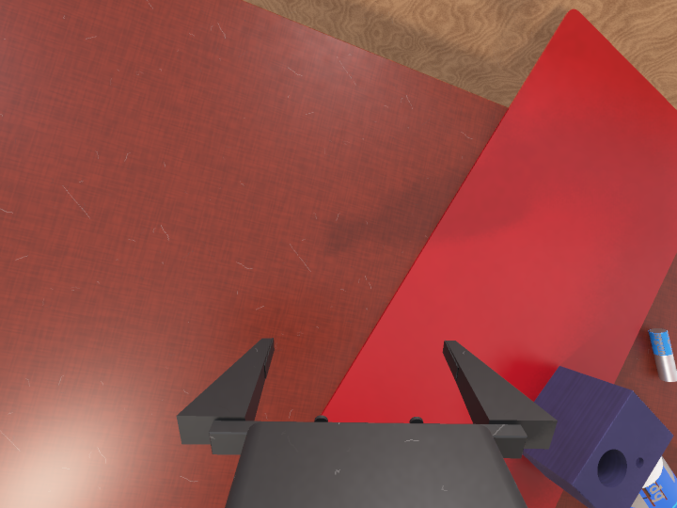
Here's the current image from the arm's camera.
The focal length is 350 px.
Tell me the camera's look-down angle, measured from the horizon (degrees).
76
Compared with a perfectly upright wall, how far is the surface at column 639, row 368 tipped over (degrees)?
90
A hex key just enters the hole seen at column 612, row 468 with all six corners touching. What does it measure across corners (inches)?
1.1
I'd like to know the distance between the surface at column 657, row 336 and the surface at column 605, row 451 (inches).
6.3
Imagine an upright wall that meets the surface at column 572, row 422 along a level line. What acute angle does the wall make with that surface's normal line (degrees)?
90
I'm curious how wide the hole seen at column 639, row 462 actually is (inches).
0.3
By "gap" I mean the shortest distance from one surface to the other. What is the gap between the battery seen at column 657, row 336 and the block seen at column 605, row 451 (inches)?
3.2
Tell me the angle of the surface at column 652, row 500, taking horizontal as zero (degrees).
28
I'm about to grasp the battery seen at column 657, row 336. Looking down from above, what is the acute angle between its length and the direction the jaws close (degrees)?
74
